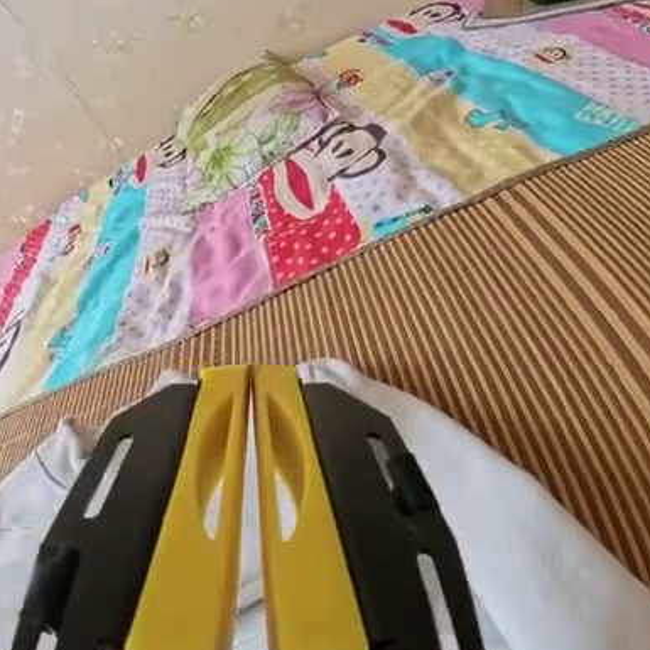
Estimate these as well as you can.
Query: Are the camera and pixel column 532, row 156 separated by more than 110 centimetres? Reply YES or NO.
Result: NO
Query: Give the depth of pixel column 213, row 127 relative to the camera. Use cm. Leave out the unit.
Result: 88.9
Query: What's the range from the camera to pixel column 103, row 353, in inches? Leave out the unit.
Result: 23.0
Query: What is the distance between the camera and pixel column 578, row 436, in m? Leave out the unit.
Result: 0.275
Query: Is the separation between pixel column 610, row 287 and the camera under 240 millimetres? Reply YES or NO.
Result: NO
